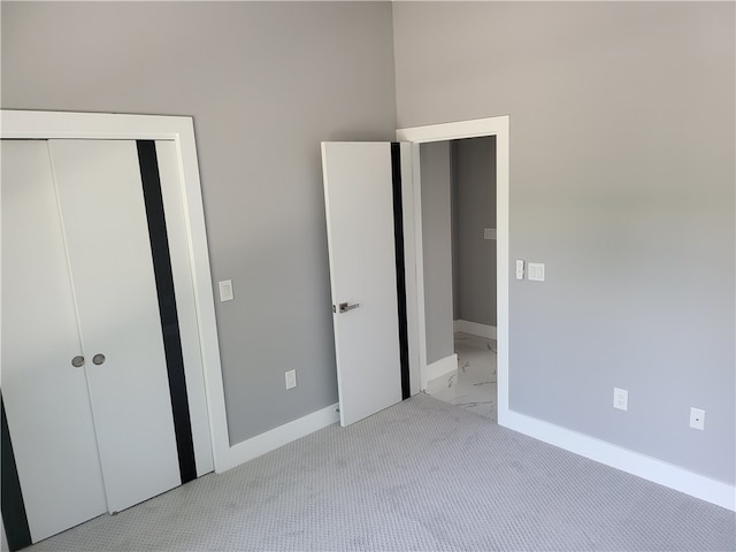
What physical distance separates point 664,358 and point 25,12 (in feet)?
11.0

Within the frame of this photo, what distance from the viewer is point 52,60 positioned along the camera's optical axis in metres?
2.16

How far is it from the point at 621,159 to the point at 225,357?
2.41 m

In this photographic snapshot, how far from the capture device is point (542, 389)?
308cm

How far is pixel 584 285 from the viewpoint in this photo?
2.76 m

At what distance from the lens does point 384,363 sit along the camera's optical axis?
140 inches

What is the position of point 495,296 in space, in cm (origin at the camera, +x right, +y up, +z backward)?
(131, -21, -510)

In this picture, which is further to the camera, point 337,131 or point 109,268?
point 337,131

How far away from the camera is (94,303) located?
243cm

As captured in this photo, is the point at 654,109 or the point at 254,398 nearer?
the point at 654,109

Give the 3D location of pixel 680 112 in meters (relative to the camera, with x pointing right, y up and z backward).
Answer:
(1.45, 0.76, -2.29)

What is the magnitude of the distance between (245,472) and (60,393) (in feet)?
3.65

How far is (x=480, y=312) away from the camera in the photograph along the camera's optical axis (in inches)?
208

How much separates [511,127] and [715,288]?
53.7 inches

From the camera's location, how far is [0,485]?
90.0 inches

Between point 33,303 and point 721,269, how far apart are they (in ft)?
10.4

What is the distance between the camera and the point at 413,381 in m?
3.87

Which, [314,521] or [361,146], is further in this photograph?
[361,146]

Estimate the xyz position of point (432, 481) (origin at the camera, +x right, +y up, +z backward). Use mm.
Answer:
(364, -1148, -2758)

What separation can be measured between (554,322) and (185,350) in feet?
7.02

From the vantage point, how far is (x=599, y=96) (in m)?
2.54
